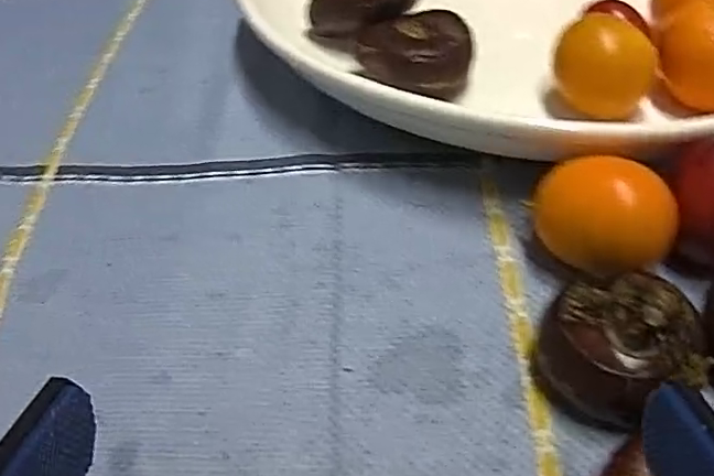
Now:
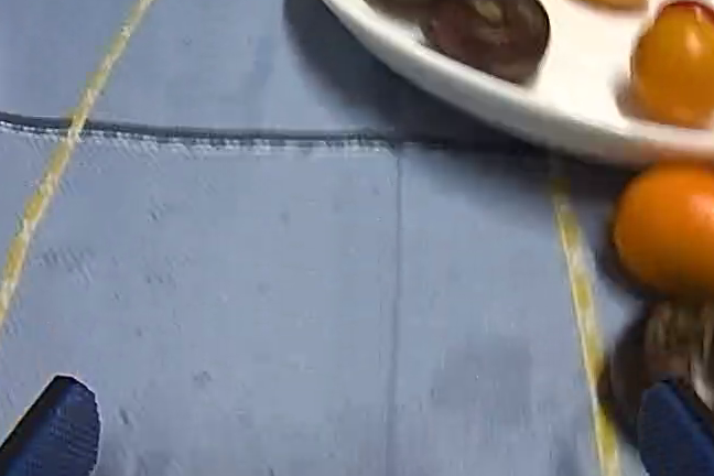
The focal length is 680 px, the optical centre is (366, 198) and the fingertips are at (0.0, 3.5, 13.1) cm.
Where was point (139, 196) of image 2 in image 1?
[106, 228]
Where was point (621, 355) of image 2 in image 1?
[545, 332]
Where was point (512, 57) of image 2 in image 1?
[439, 73]
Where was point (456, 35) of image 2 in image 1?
[387, 59]
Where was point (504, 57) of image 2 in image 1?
[431, 74]
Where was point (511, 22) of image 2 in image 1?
[437, 41]
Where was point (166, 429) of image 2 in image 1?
[133, 424]
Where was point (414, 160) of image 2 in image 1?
[353, 176]
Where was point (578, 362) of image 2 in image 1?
[509, 343]
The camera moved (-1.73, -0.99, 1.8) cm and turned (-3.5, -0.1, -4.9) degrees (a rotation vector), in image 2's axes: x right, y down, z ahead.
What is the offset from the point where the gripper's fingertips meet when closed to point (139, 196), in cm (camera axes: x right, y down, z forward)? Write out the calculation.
In image 1: (106, 228)
Lens distortion: too large to triangulate
Depth by eye: about 19.3 cm
Right of the camera: about -6.7 cm
Down from the camera: about -0.1 cm
From the fingertips = (right, down, depth) - fingertips = (-6.7, -0.1, 19.3) - (0.0, 3.5, 13.1) = (-6.7, -3.6, 6.2) cm
Between the fingers? no
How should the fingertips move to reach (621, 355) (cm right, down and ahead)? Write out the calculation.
In image 1: (545, 332)
Lens distortion: too large to triangulate
Depth by eye: about 14.9 cm
Right of the camera: about 6.0 cm
Down from the camera: about 3.7 cm
From the fingertips = (right, down, depth) - fingertips = (6.0, 3.7, 14.9) - (0.0, 3.5, 13.1) = (6.0, 0.2, 1.8) cm
Between the fingers? no
